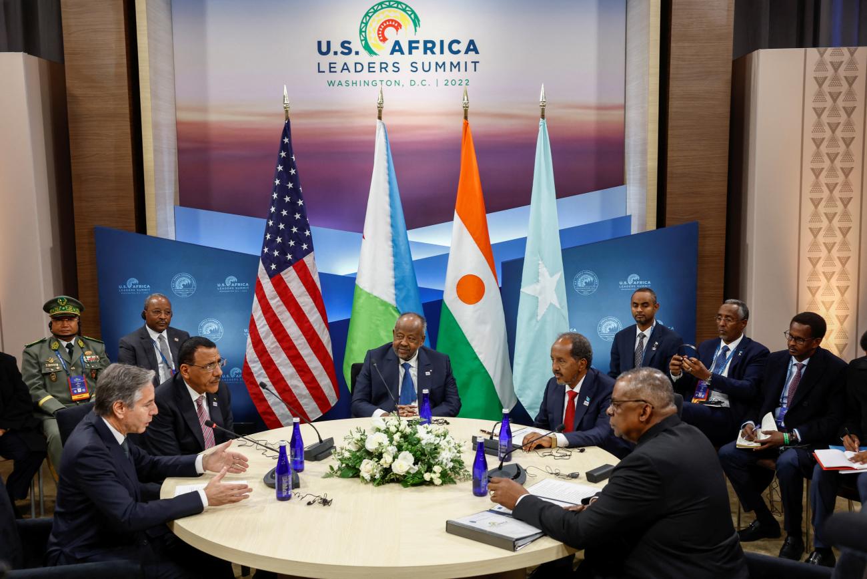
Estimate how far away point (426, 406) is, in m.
4.14
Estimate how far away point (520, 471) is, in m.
3.22
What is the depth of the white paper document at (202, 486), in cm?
309.7
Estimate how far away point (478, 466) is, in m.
3.01
